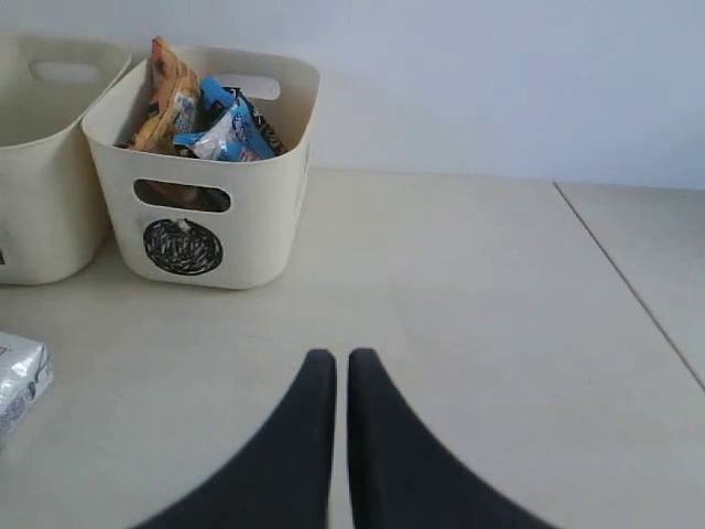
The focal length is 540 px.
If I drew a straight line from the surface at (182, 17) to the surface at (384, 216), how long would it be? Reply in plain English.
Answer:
~307mm
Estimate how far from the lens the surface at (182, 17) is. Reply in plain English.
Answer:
That's 580mm.
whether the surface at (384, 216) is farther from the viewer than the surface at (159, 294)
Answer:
Yep.
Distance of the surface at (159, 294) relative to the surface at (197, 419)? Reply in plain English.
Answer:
It's about 142mm.
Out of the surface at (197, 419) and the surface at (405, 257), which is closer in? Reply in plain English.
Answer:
The surface at (197, 419).
